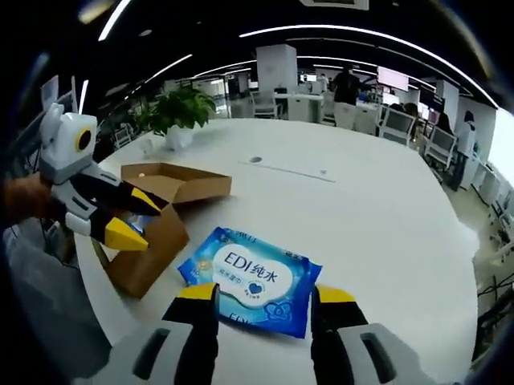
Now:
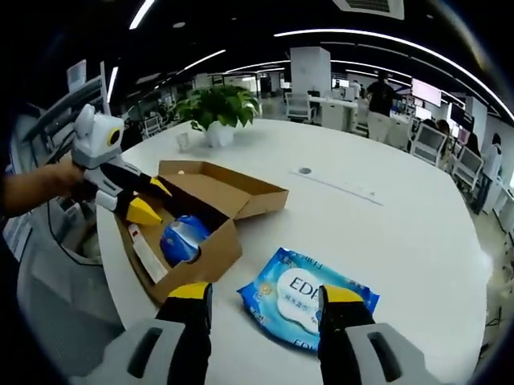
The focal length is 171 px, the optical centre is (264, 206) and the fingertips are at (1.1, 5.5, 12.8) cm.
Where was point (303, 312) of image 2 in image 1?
[237, 285]
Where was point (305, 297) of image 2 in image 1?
[239, 270]
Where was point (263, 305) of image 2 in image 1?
[201, 281]
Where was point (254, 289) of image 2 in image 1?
[191, 266]
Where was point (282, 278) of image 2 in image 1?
[218, 254]
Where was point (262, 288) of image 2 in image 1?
[200, 264]
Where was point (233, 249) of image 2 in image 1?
[176, 232]
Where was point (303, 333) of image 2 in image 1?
[238, 306]
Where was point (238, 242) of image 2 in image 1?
[182, 227]
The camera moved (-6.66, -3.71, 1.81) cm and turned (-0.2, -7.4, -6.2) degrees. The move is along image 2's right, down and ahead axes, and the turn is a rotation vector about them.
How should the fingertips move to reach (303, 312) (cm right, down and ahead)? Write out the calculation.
Match in image 1: (237, 285)
Lens distortion: too large to triangulate
Depth by eye: about 17.5 cm
Right of the camera: about 4.8 cm
Down from the camera: about 13.0 cm
From the fingertips = (right, down, depth) - fingertips = (4.8, 13.0, 17.5) - (1.1, 5.5, 12.8) = (3.7, 7.5, 4.7) cm
If I closed now, would that point be between the fingertips? no
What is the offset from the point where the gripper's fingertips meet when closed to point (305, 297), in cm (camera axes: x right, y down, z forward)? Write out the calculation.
Match in image 1: (239, 270)
Lens distortion: too large to triangulate
Depth by eye: about 19.1 cm
Right of the camera: about 5.3 cm
Down from the camera: about 11.6 cm
From the fingertips = (right, down, depth) - fingertips = (5.3, 11.6, 19.1) - (1.1, 5.5, 12.8) = (4.2, 6.1, 6.3) cm
If I closed now, would that point be between the fingertips? no
